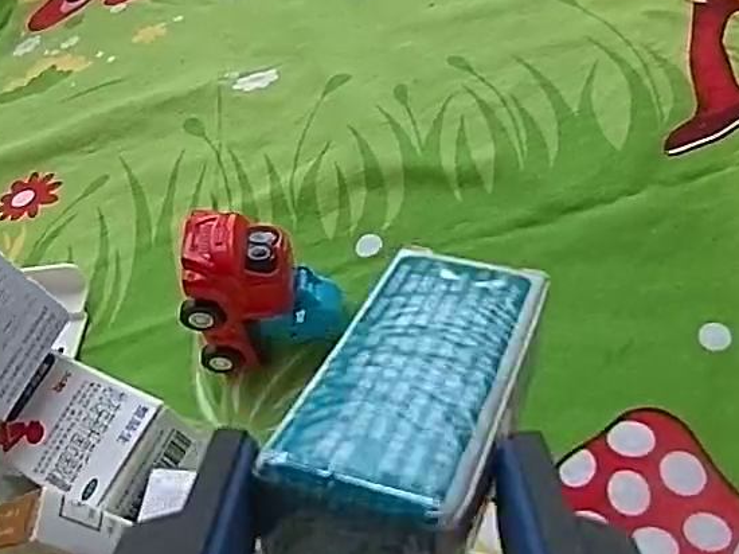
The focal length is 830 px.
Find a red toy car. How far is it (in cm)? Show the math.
Location: (237, 268)
Edges: (183, 291), (295, 293)
Size in pixels = sqrt((295 - 183)^2 + (293 - 291)^2) = 112 px
Physical size ≈ 3.4 cm
Depth = focal length * physical size / size in pixels = 830 * 3.4 / 112 = 25.2 cm
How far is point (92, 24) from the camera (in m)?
0.470
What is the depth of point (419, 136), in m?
0.322
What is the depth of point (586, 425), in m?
0.227
